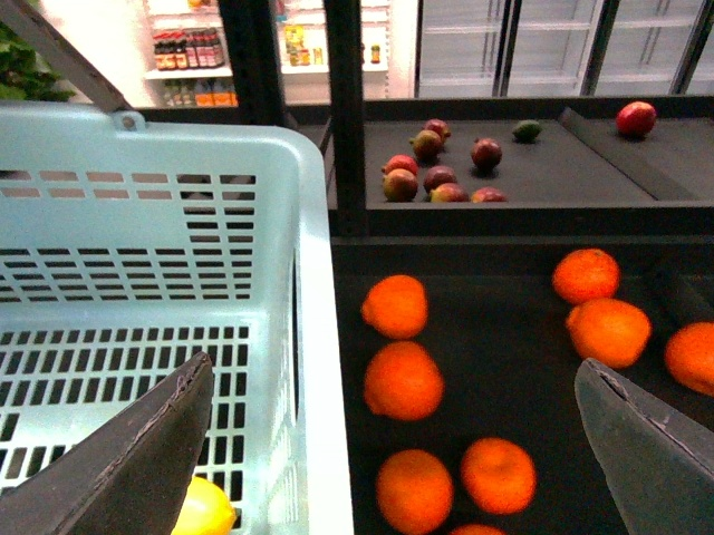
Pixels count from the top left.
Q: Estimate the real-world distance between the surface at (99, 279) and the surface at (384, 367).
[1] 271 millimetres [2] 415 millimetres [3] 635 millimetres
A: 1
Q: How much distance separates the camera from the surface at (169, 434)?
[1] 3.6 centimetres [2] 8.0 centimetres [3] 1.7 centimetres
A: 2
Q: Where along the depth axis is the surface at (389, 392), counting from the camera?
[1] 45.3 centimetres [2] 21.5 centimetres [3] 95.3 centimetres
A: 1
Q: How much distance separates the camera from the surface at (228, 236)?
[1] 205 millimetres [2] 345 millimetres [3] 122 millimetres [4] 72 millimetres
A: 2
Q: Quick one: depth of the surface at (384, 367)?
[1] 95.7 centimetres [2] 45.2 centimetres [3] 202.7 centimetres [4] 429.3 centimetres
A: 2
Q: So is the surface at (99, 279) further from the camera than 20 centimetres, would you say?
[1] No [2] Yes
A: 2
